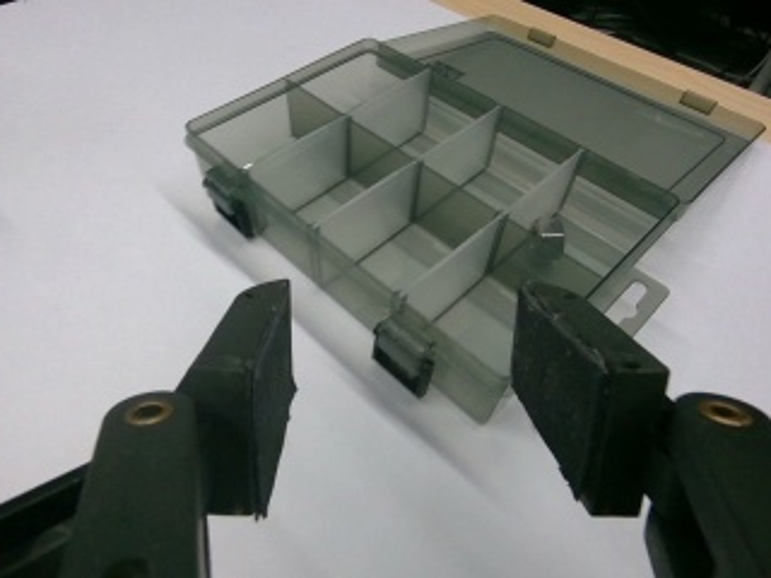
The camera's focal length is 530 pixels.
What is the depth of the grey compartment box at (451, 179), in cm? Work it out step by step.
True size ~ 21.4 cm
Edge pixels: (280, 81), (660, 300)
Size in pixels = sqrt((660 - 280)**2 + (300 - 81)**2) = 439 px
Depth = focal length * true size / size in pixels = 530 * 21.4 / 439 = 25.8 cm
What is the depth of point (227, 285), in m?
0.248
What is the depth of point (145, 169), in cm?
29.9
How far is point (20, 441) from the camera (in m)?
0.200
